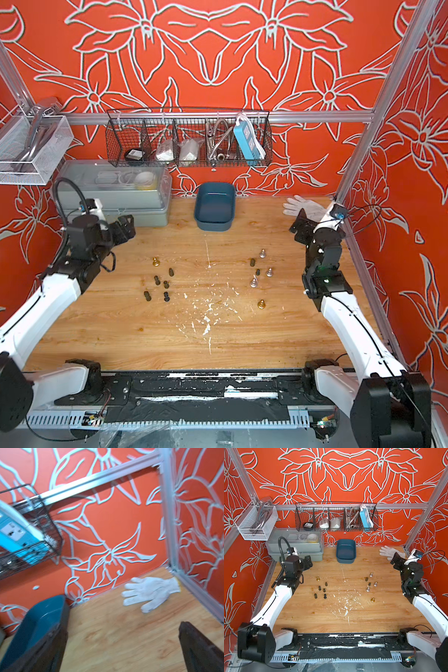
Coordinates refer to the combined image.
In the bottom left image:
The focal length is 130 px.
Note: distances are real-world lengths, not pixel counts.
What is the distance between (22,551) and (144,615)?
0.38 m

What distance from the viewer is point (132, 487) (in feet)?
1.40

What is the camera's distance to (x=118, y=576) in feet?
1.90

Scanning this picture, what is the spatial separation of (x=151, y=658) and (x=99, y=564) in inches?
13.58

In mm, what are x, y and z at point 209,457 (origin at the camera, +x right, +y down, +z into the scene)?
(221, -215, 259)

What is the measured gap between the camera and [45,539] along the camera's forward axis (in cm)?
31.7

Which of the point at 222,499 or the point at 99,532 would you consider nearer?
the point at 222,499

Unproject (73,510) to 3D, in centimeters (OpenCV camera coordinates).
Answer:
(-12.7, -15.6, 43.3)

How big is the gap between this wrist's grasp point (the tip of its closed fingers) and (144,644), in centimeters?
30.8

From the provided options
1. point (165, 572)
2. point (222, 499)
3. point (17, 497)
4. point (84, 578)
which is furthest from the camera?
point (84, 578)

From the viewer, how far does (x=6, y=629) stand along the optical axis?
59.3 centimetres

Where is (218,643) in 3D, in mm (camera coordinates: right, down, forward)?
(256, 187, 282)

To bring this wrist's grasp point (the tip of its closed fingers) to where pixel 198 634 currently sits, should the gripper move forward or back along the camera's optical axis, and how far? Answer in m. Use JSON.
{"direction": "back", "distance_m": 0.023}

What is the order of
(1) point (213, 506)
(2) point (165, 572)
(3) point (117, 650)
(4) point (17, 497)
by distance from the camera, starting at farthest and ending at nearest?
1. (2) point (165, 572)
2. (4) point (17, 497)
3. (3) point (117, 650)
4. (1) point (213, 506)

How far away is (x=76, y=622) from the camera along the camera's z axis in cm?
48.2

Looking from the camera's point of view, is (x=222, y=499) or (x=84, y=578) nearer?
(x=222, y=499)

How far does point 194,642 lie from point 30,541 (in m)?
0.35

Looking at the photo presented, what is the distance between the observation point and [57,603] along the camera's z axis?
552mm

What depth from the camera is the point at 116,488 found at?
422 mm

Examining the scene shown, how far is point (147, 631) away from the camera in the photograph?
14.28 inches

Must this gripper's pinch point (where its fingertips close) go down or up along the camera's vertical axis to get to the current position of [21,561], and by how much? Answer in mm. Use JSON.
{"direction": "up", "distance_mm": 45}

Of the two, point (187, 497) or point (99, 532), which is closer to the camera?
point (187, 497)

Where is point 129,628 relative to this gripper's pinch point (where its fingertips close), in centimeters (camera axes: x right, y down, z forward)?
(4.6, 14.9, 29.3)

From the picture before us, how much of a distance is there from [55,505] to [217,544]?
49.5 centimetres

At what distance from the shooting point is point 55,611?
1.832ft

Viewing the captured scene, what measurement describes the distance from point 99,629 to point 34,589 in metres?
0.32

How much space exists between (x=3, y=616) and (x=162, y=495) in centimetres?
79.6
